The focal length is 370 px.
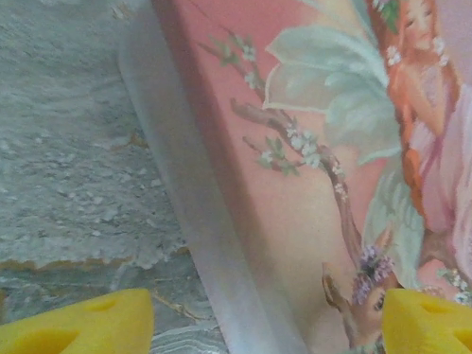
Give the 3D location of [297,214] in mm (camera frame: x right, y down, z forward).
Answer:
(16, 10, 95)

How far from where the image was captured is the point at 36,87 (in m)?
0.143

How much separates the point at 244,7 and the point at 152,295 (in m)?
0.126

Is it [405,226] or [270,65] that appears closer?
[270,65]

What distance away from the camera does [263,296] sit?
0.107 m

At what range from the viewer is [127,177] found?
6.25 inches

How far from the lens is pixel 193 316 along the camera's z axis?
173mm

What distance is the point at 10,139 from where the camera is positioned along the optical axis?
0.140 m

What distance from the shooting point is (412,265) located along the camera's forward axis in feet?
0.376

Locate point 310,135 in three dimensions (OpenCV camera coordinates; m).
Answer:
(0.020, -0.011, 0.096)

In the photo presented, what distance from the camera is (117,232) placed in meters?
0.158

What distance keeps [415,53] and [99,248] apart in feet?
0.452

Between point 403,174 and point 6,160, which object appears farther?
point 6,160

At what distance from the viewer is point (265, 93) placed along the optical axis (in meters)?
0.091

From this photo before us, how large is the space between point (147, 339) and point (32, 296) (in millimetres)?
74

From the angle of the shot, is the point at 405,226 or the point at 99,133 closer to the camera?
the point at 405,226
